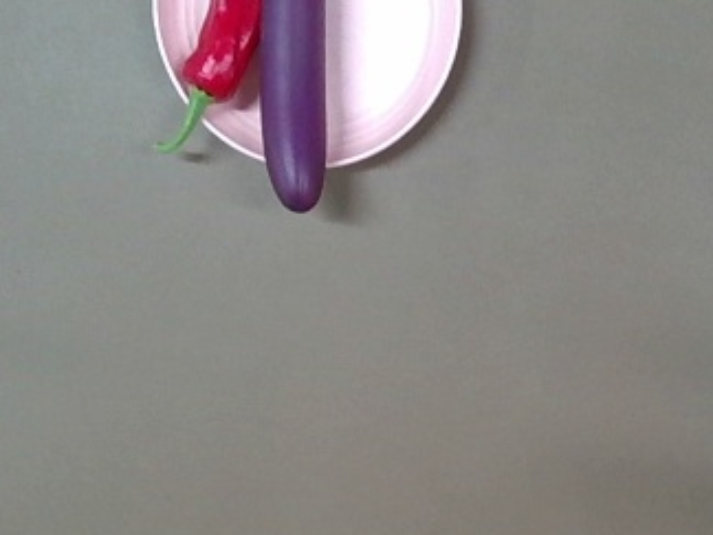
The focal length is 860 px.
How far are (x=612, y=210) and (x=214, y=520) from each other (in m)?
0.366

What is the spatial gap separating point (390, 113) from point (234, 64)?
4.00 inches

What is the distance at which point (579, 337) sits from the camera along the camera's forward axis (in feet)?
1.882

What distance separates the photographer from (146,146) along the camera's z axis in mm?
624

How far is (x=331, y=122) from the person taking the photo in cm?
58.3

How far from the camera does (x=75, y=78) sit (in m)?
0.629

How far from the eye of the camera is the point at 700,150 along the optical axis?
0.549 metres

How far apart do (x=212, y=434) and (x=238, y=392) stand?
38mm

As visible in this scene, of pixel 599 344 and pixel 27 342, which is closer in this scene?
pixel 599 344

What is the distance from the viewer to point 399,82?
0.574 metres

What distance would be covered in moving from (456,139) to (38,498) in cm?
40.9

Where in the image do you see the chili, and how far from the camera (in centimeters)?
[229, 9], 56.3 centimeters

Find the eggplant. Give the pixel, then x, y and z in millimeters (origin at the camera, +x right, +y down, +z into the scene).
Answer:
(293, 23), at (-35, -146, 543)

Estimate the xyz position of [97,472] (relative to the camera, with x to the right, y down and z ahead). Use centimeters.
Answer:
(-19.0, 15.3, 65.2)

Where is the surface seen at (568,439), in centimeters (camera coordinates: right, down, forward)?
(14.9, 12.1, 58.1)

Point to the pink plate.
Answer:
(392, 9)

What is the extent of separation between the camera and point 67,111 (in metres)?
0.632

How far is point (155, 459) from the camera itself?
0.642m

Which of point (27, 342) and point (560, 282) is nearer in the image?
point (560, 282)

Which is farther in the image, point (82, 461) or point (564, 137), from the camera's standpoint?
point (82, 461)
